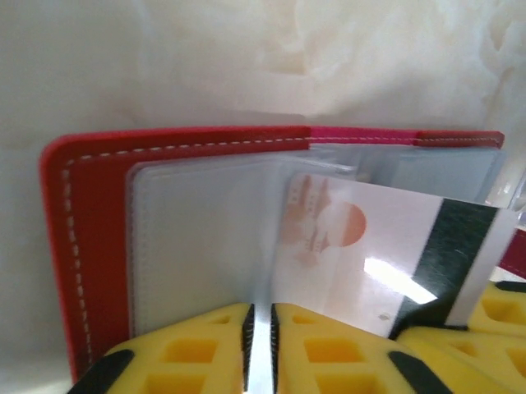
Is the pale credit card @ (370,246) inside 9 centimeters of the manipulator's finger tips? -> Yes.
